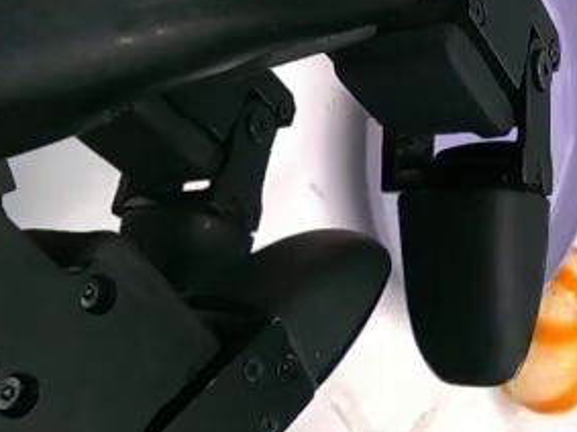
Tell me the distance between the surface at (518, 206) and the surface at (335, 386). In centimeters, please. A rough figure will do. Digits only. 26
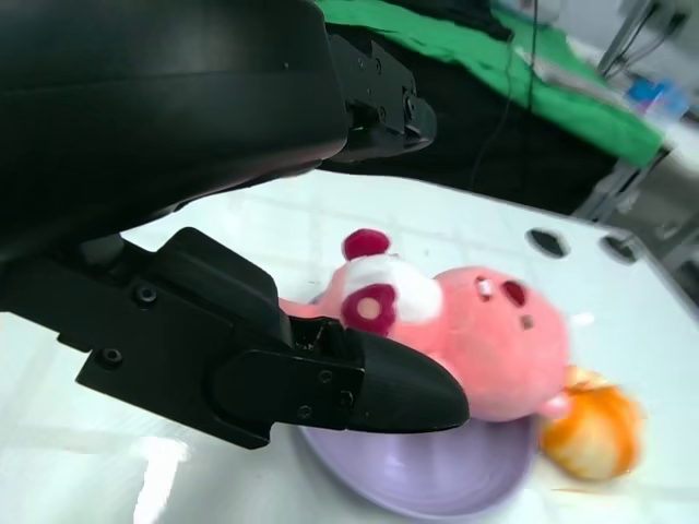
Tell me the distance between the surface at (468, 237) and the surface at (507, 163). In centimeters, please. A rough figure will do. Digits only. 43
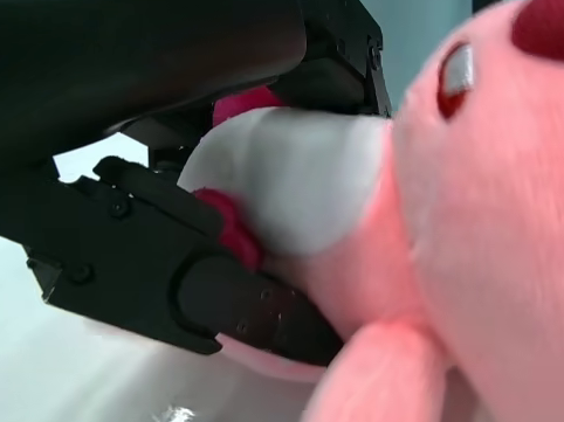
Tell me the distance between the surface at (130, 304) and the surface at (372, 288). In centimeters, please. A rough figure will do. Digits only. 5
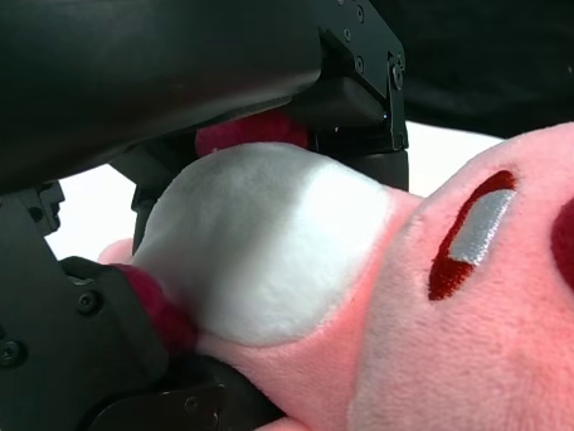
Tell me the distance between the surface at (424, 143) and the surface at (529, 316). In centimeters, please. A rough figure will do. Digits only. 37
